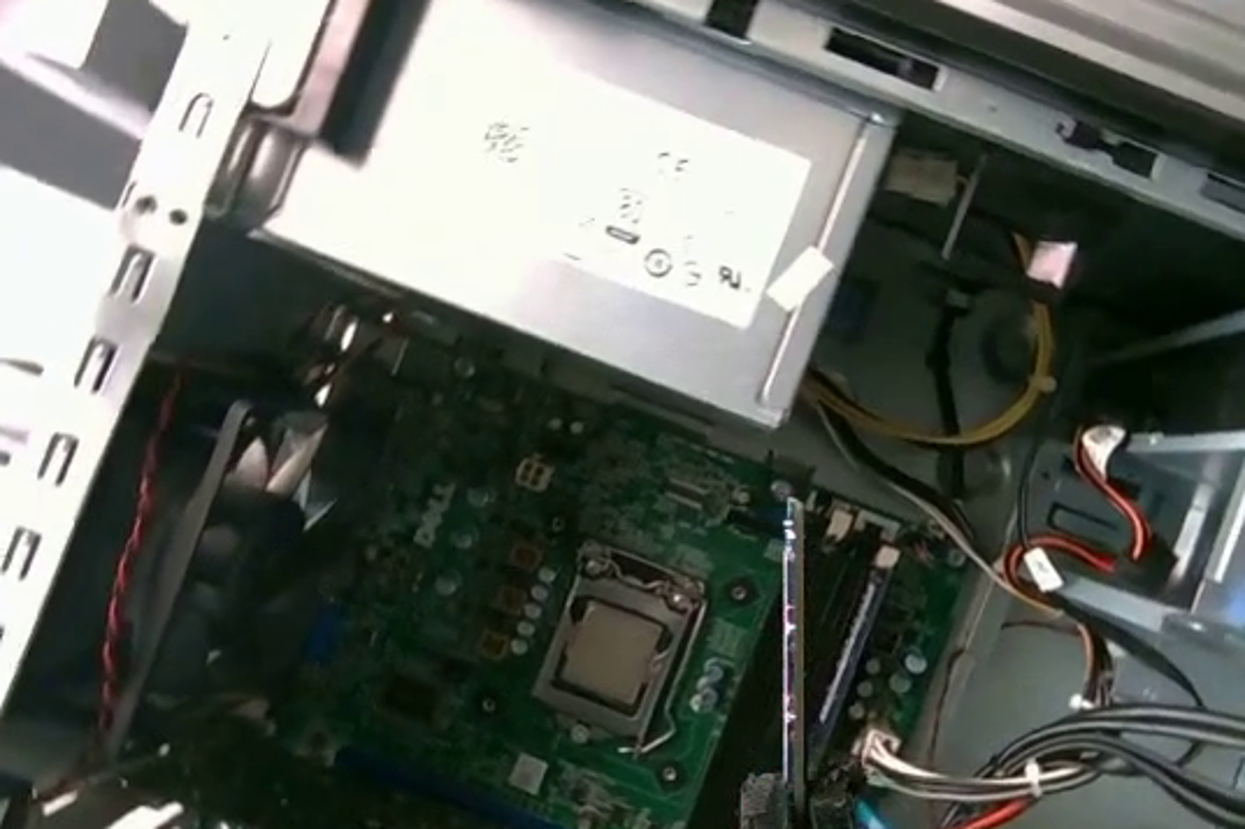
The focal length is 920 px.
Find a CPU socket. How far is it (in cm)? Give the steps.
Location: (632, 614)
Edges: (588, 723), (649, 562)
Apparent size = √((649 - 588)² + (723 - 562)²) = 172 px
Physical size ≈ 6.5 cm
Distance = focal length × physical size / apparent size = 920 × 6.5 / 172 = 34.8 cm
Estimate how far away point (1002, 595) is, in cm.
36.2
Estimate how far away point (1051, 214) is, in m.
0.218
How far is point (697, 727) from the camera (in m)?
0.356
